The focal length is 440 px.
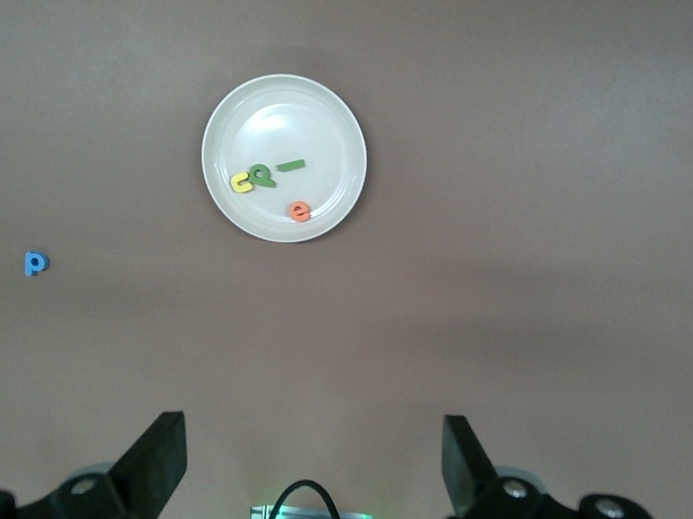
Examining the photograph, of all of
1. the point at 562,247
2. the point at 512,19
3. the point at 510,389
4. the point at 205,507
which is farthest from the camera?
the point at 205,507

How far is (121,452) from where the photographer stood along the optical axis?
65.8 cm

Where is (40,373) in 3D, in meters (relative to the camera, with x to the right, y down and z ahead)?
(-0.443, 0.166, 0.626)

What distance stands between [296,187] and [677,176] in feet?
1.600

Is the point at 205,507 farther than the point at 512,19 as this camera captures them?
Yes

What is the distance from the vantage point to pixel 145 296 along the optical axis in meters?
0.598

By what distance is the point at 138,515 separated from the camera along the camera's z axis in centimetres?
11.4

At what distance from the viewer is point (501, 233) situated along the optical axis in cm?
57.4

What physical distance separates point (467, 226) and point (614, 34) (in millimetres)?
281

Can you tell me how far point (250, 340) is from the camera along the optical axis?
2.006 ft

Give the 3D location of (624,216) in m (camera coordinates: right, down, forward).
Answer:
(0.363, -0.056, 0.568)

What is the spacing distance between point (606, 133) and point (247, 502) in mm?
734

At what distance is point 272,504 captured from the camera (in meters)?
0.677

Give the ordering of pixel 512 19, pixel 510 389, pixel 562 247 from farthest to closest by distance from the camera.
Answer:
1. pixel 510 389
2. pixel 562 247
3. pixel 512 19

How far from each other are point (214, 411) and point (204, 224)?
27.7cm

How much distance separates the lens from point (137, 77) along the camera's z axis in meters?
0.530

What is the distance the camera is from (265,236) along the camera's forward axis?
0.557 m

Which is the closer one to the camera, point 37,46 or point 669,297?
point 37,46

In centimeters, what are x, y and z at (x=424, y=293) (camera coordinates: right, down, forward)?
(10.5, 4.6, 59.3)

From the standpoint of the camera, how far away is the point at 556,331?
605 mm

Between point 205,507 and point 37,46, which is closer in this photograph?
point 37,46

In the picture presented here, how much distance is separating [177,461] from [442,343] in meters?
0.507

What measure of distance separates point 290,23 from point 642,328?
614 millimetres
